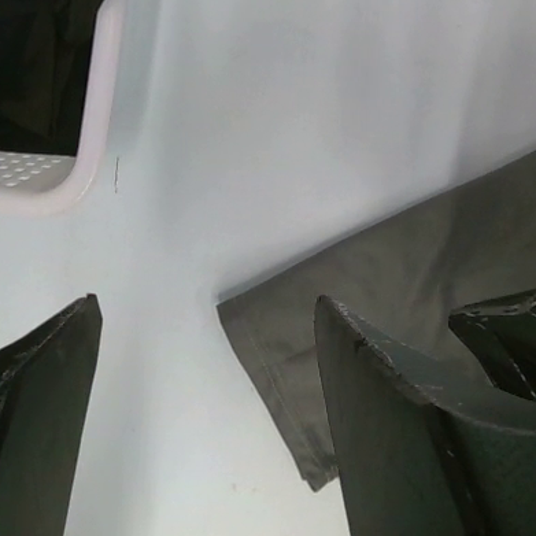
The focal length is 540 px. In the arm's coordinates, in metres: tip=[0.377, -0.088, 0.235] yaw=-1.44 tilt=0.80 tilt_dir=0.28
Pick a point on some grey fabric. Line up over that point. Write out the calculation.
Grey fabric: pixel (488, 240)
Where the gripper would land: (257, 240)
Offset right in the picture ~ 0.148 m
Offset up in the picture ~ 0.002 m
Picture right, in the arm's axes = (cos(yaw), sin(yaw)) = (cos(-1.44), sin(-1.44)) = (0.130, -0.991)
Picture up, in the arm's axes = (-sin(yaw), cos(yaw)) = (0.991, 0.130)
Move = offset right * picture right + offset up * picture up = 0.148 * (0.130, -0.991) + 0.002 * (0.991, 0.130) = (0.021, -0.146) m
Goal = tip + move = (0.377, -0.088) + (0.021, -0.146) = (0.398, -0.234) m
Distance to move = sqrt(0.021**2 + (-0.146)**2) = 0.148 m
Already lined up (within 0.02 m)? 0.148 >= 0.02, so no
